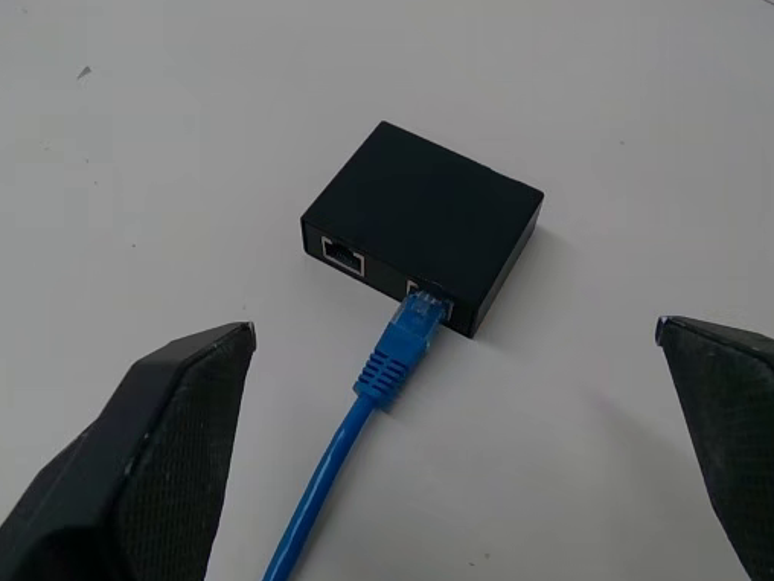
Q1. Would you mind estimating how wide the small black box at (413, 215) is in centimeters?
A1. Roughly 5.5 centimetres.

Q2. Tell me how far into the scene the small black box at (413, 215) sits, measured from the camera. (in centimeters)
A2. Roughly 16.3 centimetres.

